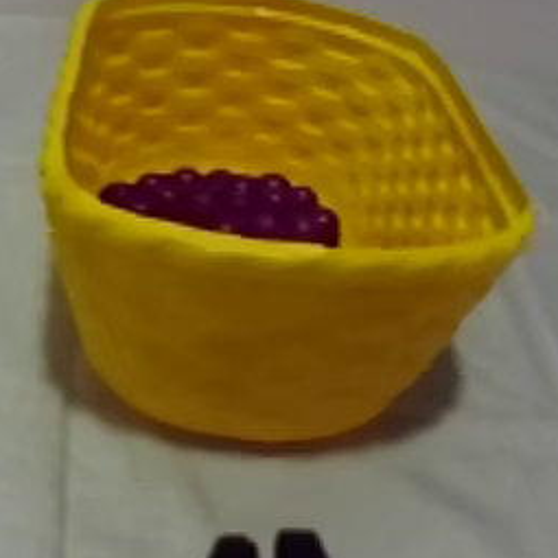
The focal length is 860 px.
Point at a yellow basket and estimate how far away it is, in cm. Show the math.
Pixel: (257, 338)
Edge pixels: (43, 178), (505, 262)
Size in pixels = √((505 − 43)² + (262 − 178)²) = 470 px
True size ≈ 15.9 cm
Depth = focal length × true size / size in pixels = 860 × 15.9 / 470 = 29.1 cm
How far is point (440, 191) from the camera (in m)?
0.379
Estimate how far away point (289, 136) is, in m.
0.453
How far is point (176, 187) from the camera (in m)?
0.383
